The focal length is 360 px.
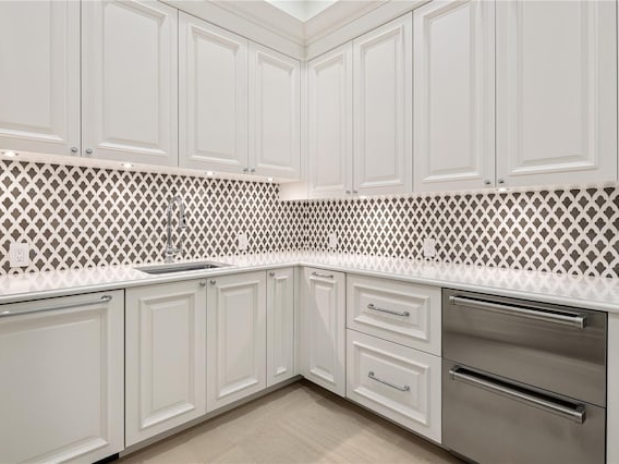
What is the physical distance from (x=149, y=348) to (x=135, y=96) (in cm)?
134

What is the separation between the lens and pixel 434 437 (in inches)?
71.0

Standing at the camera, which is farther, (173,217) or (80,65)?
(173,217)

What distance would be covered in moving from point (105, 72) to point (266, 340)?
1788mm

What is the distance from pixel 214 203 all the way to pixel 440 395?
194 centimetres

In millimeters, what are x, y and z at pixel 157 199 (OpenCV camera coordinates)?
(-1015, -215, 2396)

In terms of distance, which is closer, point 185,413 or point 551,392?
point 551,392

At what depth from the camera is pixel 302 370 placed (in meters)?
2.53

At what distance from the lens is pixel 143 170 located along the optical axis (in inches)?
89.6

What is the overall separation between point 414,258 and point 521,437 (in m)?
1.23

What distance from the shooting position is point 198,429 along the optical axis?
2.06 metres

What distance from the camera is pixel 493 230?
7.07ft

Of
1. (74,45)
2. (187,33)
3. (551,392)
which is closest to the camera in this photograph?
(551,392)

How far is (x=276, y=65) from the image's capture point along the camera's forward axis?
8.67 ft

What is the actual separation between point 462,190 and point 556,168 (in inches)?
17.4

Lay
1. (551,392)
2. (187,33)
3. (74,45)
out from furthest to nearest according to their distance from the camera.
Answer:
1. (187,33)
2. (74,45)
3. (551,392)

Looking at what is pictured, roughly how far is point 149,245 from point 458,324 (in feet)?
6.26

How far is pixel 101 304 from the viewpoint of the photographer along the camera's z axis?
1.65 metres

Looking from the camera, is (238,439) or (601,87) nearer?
(601,87)

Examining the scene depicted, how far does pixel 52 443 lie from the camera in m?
1.54

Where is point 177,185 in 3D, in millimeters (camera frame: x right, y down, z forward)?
(-919, -321, 2490)

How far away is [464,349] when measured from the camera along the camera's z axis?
168 centimetres

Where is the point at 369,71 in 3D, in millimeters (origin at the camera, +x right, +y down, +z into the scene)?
(399, -1063, 2381)
